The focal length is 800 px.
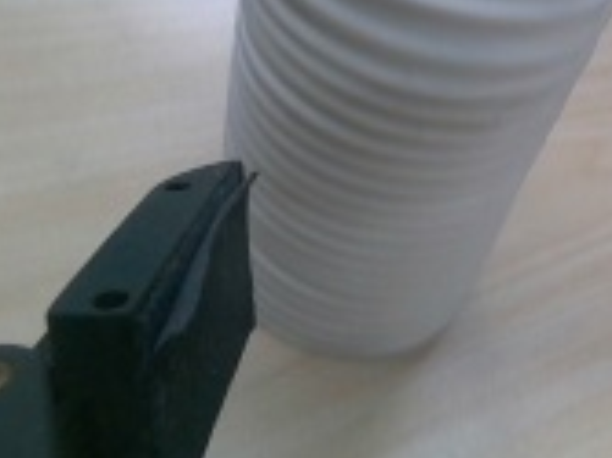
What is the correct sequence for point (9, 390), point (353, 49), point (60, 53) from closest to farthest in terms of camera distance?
point (9, 390)
point (353, 49)
point (60, 53)

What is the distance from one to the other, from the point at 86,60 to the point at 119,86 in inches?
0.59

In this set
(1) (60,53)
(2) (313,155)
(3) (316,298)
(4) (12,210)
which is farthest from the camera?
(1) (60,53)

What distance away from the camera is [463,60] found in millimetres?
129

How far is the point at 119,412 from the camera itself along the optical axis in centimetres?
7.4

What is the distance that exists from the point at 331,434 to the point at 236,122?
0.256 ft

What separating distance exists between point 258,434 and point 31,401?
13.0 cm

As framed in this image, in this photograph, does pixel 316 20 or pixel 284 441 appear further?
pixel 284 441

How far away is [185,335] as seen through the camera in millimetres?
79

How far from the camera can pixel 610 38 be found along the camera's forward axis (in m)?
0.309

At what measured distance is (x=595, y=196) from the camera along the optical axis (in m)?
0.254

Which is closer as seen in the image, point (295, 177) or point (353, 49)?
point (353, 49)

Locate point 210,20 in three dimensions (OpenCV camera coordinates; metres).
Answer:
(-0.033, -0.073, 0.277)

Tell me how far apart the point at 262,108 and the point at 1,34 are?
138 mm

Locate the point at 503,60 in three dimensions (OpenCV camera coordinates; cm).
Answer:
(3.4, -2.9, 13.0)

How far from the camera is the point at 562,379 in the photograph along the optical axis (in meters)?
0.211

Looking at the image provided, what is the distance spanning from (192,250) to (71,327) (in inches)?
0.63

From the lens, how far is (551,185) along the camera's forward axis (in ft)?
0.835

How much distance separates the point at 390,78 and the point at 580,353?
120 millimetres

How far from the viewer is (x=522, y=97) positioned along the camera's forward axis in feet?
0.460

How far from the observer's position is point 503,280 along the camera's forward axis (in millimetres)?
229

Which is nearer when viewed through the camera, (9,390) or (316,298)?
(9,390)

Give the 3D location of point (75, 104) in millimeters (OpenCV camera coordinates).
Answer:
(-68, -38, 245)
